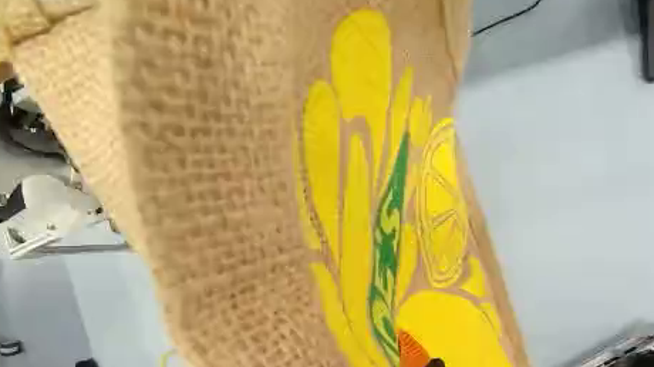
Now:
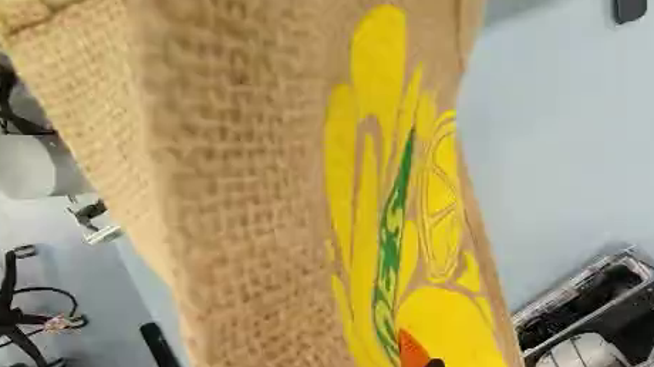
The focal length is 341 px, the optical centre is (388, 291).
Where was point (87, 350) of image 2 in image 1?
out of view
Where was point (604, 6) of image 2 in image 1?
[633, 61]
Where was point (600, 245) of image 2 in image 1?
[624, 324]
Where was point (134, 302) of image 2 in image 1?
[75, 332]
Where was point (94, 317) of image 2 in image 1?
[29, 346]
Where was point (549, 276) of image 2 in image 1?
[560, 354]
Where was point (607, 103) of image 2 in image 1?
[634, 163]
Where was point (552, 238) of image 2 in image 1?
[566, 309]
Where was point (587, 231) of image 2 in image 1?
[608, 305]
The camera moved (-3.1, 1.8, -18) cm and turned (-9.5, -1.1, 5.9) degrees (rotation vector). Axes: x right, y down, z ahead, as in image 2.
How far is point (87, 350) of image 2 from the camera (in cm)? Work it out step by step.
Match in image 1: out of view, so can't triangulate
Depth by eye: about 171.6 cm
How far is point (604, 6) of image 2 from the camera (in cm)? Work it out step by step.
Match in image 1: (633, 61)
Lens distortion: too large to triangulate
Depth by eye: about 83.4 cm
